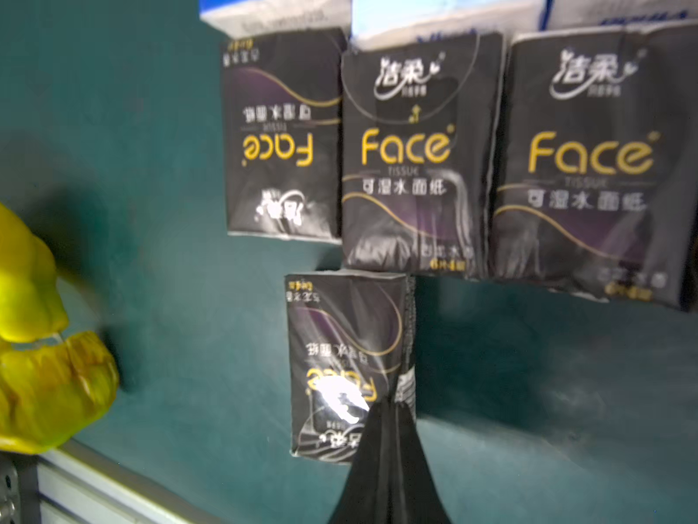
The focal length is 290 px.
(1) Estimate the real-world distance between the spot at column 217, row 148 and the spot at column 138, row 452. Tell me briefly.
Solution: I get 7 inches.
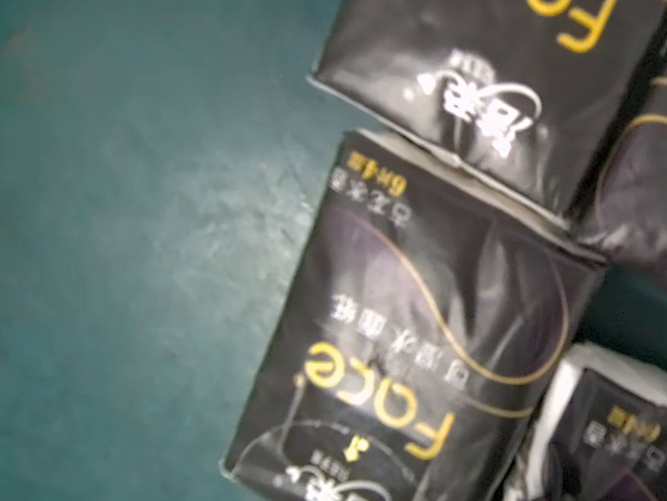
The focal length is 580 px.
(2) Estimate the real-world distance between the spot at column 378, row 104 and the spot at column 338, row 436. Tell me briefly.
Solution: I get 2 inches.
